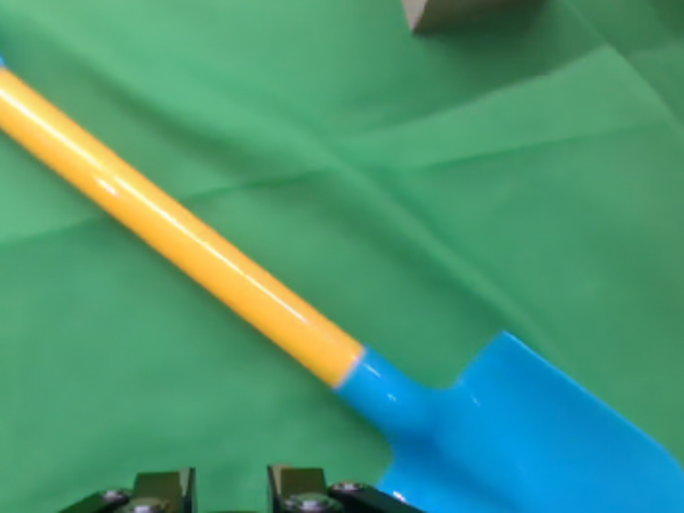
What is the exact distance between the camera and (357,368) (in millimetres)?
319

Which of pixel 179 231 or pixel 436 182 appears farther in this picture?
pixel 436 182

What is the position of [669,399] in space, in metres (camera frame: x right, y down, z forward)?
(0.123, 0.054, 0.351)

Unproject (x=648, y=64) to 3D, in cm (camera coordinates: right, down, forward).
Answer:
(11.9, -7.5, 35.8)

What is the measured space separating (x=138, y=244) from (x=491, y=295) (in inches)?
5.46

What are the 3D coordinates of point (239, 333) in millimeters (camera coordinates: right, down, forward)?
(-40, 30, 341)

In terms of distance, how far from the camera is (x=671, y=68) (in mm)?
358

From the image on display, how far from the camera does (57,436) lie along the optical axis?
13.13 inches

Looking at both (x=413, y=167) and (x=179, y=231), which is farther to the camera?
(x=413, y=167)

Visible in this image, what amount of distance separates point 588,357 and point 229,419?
140mm

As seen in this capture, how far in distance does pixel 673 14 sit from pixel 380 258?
0.148 meters

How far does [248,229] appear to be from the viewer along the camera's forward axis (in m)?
0.344

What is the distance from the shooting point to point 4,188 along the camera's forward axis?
0.336 metres

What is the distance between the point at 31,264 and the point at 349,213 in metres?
0.127

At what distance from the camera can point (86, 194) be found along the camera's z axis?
1.058 ft

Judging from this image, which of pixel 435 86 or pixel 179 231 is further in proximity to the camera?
pixel 435 86

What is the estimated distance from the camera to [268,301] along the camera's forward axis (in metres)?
0.321

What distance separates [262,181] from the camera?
13.55 inches

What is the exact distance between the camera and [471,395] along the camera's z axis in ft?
1.117

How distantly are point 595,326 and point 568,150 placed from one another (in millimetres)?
69

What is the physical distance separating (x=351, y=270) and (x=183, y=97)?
96 mm
